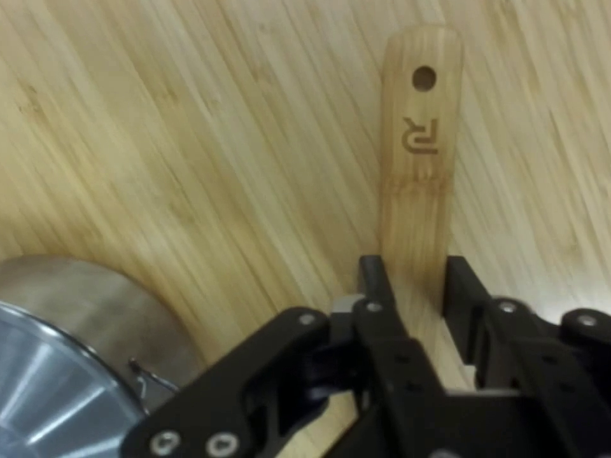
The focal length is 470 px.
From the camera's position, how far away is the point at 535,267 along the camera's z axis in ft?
0.557

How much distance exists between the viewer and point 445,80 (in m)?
0.144

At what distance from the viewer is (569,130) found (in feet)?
0.508

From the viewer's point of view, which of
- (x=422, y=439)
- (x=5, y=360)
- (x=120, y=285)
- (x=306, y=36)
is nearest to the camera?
(x=422, y=439)

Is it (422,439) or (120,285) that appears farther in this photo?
(120,285)

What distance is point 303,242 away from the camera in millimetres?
178

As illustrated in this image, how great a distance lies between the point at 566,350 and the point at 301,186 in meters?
0.103

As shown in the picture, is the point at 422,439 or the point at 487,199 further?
the point at 487,199

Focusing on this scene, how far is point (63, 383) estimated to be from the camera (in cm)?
13.6

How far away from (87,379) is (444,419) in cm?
10.5

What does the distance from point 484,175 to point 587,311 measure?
0.061m

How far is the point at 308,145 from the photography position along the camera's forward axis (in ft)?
0.548

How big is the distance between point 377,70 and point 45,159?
4.98 inches

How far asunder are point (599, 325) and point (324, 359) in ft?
0.228

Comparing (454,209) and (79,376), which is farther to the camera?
(454,209)

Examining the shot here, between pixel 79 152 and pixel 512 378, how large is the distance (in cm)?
16.3

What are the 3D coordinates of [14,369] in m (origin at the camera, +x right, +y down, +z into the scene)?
(-0.080, 0.039, 0.135)

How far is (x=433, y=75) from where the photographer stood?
14.6 cm

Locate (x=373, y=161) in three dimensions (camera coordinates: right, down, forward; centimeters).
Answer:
(2.5, -2.4, 16.5)

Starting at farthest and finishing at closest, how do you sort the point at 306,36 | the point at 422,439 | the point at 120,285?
the point at 120,285
the point at 306,36
the point at 422,439

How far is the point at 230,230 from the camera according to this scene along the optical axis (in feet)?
0.591

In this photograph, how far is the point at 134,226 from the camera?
0.185 m

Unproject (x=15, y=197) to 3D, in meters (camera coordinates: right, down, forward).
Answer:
(-0.111, -0.012, 0.187)
